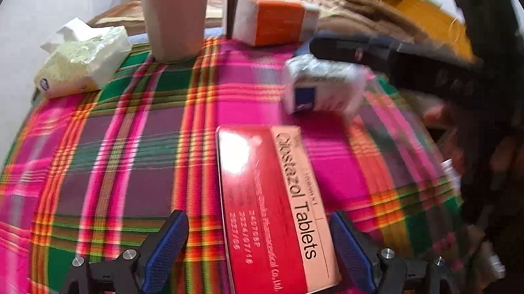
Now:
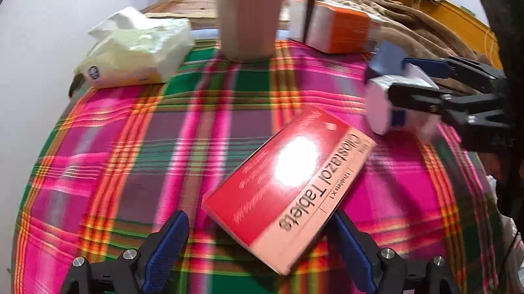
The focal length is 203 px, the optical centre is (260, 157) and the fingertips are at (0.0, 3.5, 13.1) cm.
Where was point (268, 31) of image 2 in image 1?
[195, 30]
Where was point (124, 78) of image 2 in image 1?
[67, 88]
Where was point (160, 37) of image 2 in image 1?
[95, 48]
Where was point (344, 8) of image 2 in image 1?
[275, 0]
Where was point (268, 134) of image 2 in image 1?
[177, 129]
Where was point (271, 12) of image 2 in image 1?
[196, 12]
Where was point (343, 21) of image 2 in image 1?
[271, 12]
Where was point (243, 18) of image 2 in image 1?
[166, 21]
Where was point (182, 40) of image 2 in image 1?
[118, 47]
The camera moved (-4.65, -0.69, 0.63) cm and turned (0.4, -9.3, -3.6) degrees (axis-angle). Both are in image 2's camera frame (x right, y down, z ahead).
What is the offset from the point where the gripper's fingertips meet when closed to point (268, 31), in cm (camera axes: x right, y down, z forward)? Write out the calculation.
Match in image 1: (195, 30)
Lens distortion: too large to triangulate
Depth by eye ~ 19.6 cm
Right of the camera ~ 0.9 cm
Down from the camera ~ -14.2 cm
From the fingertips = (right, down, depth) - fingertips = (0.9, -14.2, 19.6) - (0.0, 3.5, 13.1) = (0.9, -17.7, 6.5) cm
Between the fingers? no
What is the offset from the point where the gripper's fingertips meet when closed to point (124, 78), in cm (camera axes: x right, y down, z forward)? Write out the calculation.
Match in image 1: (67, 88)
Lens distortion: too large to triangulate
Depth by eye ~ 17.9 cm
Right of the camera ~ -15.4 cm
Down from the camera ~ -8.9 cm
From the fingertips = (right, down, depth) - fingertips = (-15.4, -8.9, 17.9) - (0.0, 3.5, 13.1) = (-15.4, -12.4, 4.8) cm
Between the fingers? no
